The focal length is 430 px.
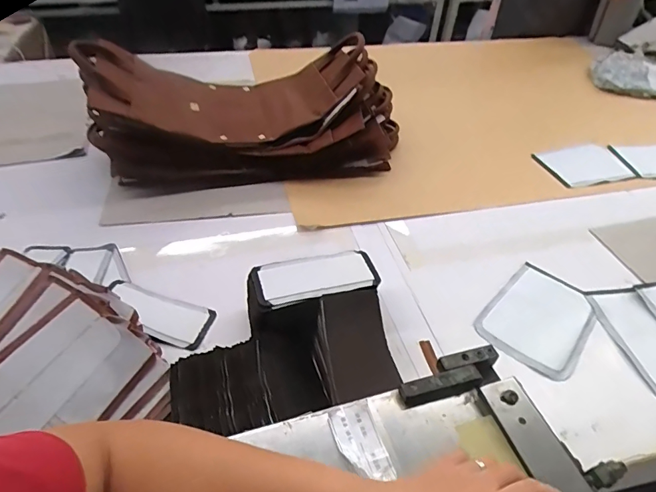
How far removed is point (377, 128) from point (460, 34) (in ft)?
6.49

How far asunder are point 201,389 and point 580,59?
4.742 ft

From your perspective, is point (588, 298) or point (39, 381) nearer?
point (39, 381)

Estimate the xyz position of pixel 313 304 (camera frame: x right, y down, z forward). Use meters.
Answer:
(-0.019, 0.076, 0.563)

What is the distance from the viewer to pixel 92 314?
1.662 ft

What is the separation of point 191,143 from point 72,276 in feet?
1.27

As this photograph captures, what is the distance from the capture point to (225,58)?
145.5 centimetres

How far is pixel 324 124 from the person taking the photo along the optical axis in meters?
0.83

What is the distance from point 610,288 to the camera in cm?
69.8

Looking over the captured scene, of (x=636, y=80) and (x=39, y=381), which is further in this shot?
(x=636, y=80)

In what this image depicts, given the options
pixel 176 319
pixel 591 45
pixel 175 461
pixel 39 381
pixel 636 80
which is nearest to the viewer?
pixel 175 461

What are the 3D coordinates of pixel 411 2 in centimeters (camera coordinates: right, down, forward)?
(40.9, -120.5, 216.0)

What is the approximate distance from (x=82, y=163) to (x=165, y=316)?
0.48 metres

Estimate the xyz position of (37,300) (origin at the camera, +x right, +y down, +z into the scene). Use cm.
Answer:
(-33.3, 6.2, 48.9)

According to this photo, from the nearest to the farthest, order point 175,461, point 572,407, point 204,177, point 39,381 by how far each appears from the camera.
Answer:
1. point 175,461
2. point 39,381
3. point 572,407
4. point 204,177

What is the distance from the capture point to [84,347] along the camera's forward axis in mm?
485

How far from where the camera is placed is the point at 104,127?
84.7 cm

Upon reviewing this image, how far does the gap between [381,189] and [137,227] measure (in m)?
0.49

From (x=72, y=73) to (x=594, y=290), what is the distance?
132.4cm

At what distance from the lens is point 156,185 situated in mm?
839

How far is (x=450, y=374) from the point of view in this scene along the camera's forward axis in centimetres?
41.9

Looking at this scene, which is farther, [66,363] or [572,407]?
[572,407]

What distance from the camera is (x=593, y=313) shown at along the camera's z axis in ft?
2.17
